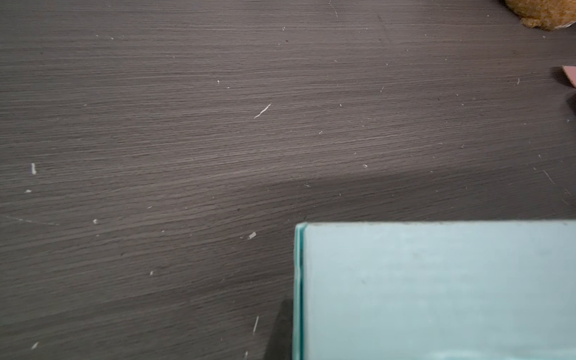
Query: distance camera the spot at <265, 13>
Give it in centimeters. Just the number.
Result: 30.1
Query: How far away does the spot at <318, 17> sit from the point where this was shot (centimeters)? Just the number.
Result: 30.8
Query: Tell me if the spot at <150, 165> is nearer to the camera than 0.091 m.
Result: nope
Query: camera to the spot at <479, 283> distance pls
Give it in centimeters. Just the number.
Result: 6.8
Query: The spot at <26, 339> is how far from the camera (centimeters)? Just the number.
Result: 15.4
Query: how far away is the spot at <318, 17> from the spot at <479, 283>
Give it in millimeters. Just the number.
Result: 333
